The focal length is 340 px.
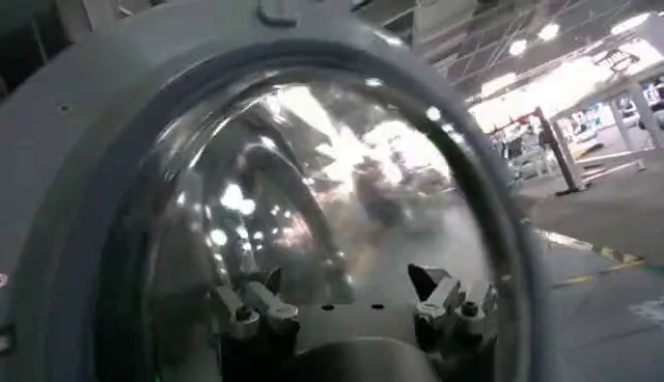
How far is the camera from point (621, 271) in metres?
0.940

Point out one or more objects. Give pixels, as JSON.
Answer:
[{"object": "domed glass", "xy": [342, 176]}]

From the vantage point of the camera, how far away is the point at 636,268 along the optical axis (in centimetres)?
93.2
